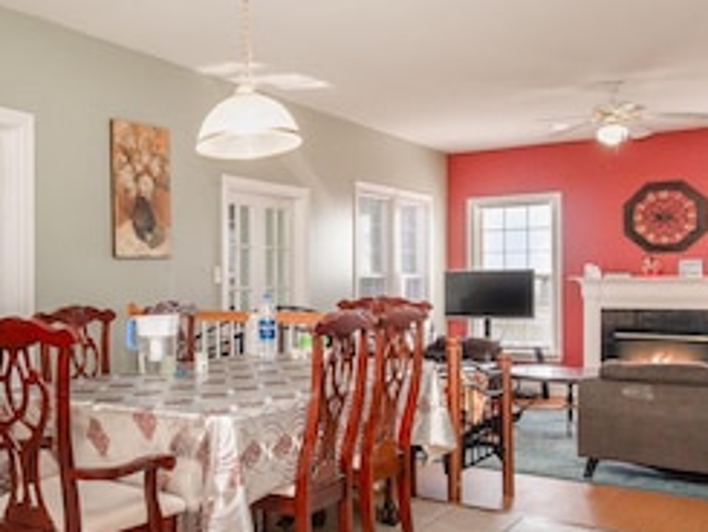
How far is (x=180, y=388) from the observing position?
10.0 feet

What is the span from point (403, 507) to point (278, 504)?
2.96ft

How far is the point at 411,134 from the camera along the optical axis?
8.86m

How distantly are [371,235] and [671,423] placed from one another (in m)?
3.93

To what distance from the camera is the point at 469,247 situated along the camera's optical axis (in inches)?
400

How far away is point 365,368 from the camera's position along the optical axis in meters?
3.13

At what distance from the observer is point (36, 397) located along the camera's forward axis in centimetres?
310

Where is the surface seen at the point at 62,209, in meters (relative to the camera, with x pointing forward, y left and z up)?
(4.67, 1.67, 0.33)

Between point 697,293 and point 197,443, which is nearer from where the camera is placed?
point 197,443

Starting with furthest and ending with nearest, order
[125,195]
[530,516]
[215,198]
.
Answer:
[215,198] → [125,195] → [530,516]

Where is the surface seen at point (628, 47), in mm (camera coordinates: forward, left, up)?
(6027, -1617, 1356)

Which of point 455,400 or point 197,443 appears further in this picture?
point 455,400

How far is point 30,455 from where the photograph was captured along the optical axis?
2.21 meters

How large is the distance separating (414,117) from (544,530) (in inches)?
182

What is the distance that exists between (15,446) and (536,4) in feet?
12.6

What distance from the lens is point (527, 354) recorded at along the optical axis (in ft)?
30.2

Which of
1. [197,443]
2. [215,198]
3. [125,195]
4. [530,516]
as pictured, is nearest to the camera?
[197,443]

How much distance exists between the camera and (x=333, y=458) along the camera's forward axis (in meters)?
3.08

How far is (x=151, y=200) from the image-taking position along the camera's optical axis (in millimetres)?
5399

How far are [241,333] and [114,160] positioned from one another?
1562 mm

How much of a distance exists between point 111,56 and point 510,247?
5883 millimetres

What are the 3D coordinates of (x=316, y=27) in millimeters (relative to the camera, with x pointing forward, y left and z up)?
(5170, 260, 1397)
